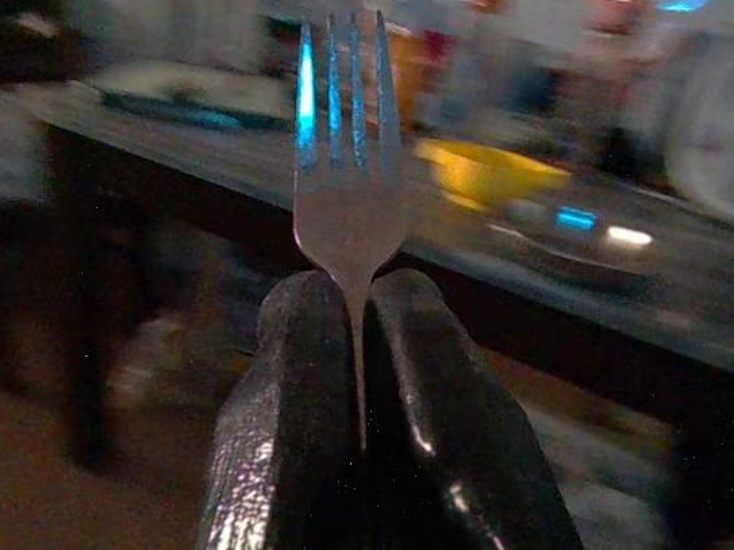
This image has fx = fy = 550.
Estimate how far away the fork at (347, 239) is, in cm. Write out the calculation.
Real size: about 2.1 cm
Edges: (296, 239), (403, 239)
Size in pixels = 403 - 296 = 107 px
Depth = focal length * real size / size in pixels = 550 * 2.1 / 107 = 10.8 cm
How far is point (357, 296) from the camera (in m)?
0.098
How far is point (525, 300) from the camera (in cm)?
45.5
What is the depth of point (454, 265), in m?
0.476
